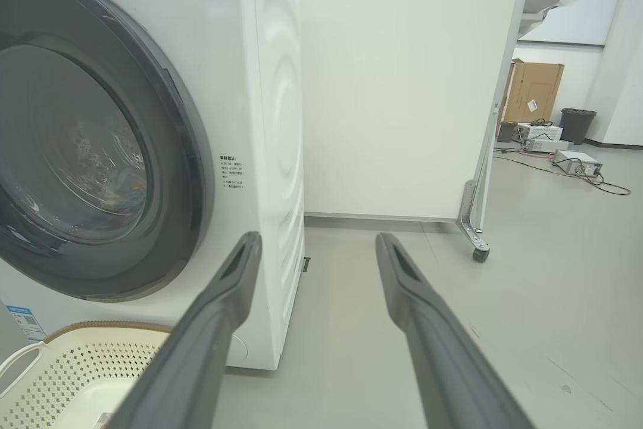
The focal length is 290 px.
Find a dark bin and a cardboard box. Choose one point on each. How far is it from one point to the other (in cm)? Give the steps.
Dark bin: pixel (576, 124), depth ≈ 235.7 cm
Cardboard box: pixel (533, 92), depth ≈ 239.5 cm
Offset in the image plane ≈ 43.9 cm
Depth offset = 239.5 - 235.7 = 3.8 cm
Distance = sqrt(offset in the image plane^2 + depth offset^2) = sqrt(43.9^2 + 3.8^2) = 44.1 cm
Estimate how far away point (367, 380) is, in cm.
57.5
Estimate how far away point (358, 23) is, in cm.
77.3
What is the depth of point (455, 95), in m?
0.858
